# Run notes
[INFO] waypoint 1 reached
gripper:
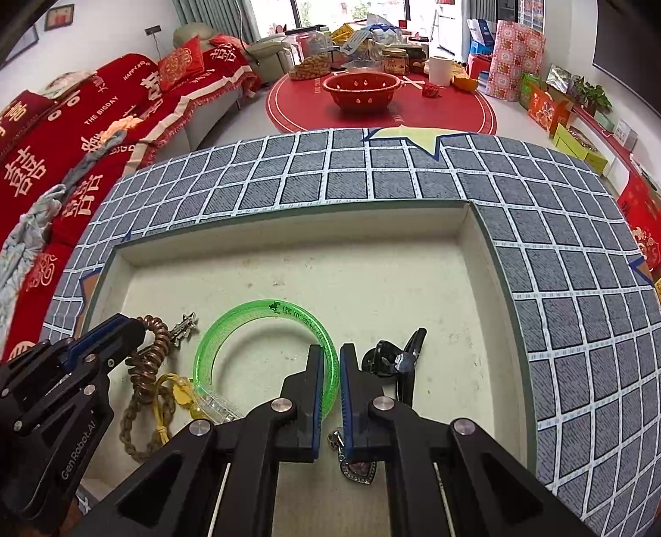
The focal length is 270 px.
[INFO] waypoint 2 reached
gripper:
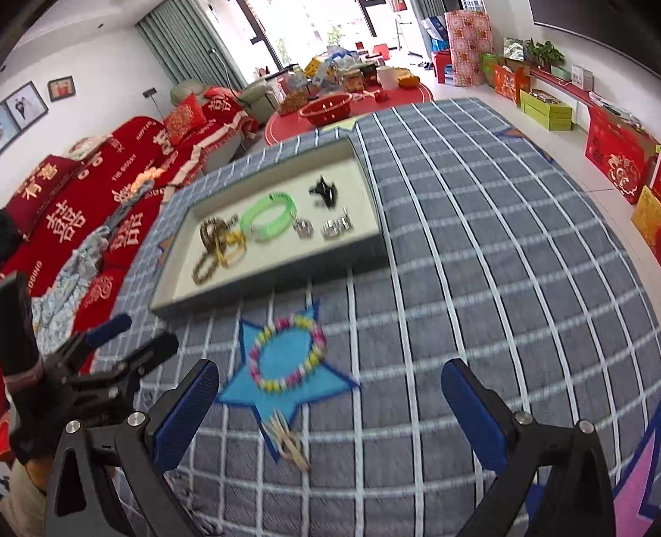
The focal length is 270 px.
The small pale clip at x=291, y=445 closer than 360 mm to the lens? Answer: Yes.
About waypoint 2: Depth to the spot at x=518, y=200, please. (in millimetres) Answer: 218 mm.
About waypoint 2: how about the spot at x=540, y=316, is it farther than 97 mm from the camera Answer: Yes.
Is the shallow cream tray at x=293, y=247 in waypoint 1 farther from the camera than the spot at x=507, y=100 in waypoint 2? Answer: No.
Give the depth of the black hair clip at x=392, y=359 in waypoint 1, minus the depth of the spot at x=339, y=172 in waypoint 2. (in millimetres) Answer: -226 mm.
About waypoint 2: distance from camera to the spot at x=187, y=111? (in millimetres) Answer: 1675 mm.
